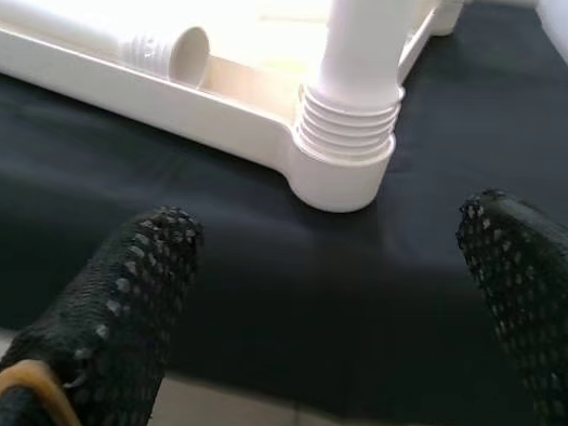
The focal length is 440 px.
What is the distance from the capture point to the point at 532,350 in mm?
72

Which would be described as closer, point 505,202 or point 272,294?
point 505,202

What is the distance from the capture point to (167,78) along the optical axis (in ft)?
0.73

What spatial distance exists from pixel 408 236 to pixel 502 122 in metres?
0.15

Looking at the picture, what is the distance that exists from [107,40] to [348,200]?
0.15 meters

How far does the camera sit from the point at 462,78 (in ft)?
1.12

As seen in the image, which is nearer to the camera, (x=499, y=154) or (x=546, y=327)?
(x=546, y=327)

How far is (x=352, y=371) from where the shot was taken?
19.6 centimetres

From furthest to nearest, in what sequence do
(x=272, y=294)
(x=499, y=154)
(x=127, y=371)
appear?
1. (x=499, y=154)
2. (x=272, y=294)
3. (x=127, y=371)

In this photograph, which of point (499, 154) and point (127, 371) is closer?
point (127, 371)

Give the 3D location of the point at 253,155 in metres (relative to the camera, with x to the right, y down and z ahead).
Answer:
(-0.014, -0.027, 0.203)

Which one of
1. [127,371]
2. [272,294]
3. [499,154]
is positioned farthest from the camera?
[499,154]

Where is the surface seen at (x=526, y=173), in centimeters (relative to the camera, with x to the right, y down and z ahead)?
(14.4, -2.3, 25.5)

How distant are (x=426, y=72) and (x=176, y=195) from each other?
0.764 feet

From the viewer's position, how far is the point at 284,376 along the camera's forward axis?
0.669 feet

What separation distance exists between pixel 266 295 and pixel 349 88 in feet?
0.30

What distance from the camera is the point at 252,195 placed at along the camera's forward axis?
0.684 ft

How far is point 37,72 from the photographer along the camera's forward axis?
245 mm

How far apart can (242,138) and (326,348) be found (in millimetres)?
101

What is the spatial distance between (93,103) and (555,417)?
24.1 cm

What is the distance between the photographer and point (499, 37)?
0.41m

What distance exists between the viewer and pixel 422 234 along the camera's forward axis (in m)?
0.20

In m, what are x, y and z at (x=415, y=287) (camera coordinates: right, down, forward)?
(0.056, 0.031, 0.184)
